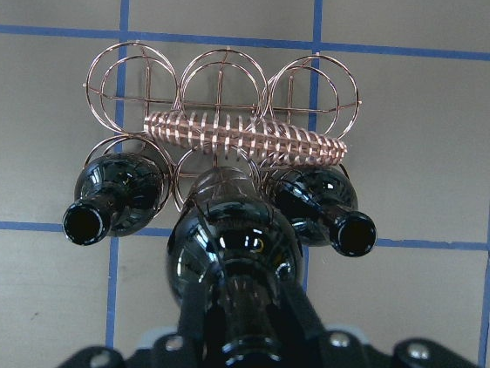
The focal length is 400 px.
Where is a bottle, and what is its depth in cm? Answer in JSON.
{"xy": [119, 188], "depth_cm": 29.2}
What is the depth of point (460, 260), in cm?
51.0
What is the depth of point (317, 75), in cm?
49.6
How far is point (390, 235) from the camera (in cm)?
50.7
